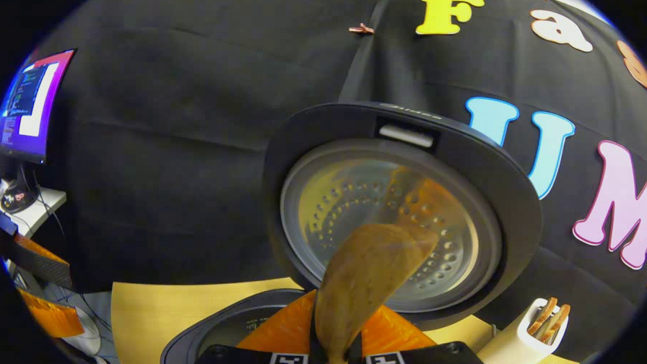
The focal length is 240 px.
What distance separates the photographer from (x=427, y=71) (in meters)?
0.661

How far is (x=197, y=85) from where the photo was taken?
67.5 centimetres

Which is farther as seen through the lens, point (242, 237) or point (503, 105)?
point (242, 237)

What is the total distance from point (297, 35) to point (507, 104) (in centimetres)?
85.0

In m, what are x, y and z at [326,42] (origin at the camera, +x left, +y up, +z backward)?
(-0.007, 0.688, -0.834)

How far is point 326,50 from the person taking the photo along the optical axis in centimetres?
84.6

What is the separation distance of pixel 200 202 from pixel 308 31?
0.951m

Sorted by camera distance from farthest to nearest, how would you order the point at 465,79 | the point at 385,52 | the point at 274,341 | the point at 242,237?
the point at 242,237
the point at 385,52
the point at 465,79
the point at 274,341

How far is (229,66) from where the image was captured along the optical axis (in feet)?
2.322

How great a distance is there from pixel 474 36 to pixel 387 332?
3.085ft

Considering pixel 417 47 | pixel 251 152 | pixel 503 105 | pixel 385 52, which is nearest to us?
pixel 503 105

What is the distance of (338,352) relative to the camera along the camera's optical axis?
73 mm

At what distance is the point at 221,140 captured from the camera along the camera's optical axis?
0.840 m

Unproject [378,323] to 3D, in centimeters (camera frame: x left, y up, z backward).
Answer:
(-2.6, -7.8, -9.1)

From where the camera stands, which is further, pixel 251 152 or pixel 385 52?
pixel 251 152

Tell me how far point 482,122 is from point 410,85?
0.938ft

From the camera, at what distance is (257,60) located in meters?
0.757

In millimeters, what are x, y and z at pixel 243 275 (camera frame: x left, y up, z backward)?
(457, -594, -1158)

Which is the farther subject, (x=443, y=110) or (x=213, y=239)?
(x=213, y=239)

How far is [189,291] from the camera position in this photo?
44.1cm

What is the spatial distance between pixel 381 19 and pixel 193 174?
3.422 ft

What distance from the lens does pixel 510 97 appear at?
50.8 centimetres

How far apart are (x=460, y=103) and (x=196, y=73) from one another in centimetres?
90.7
